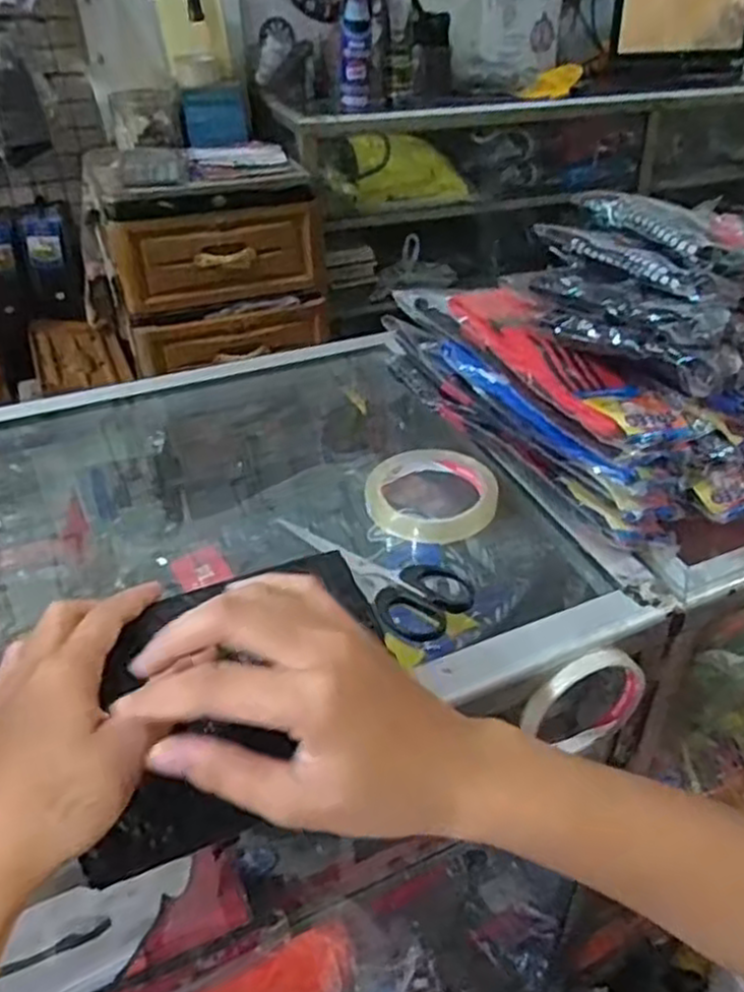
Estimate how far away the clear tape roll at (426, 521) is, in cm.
57.5
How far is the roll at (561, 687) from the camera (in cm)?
49.2
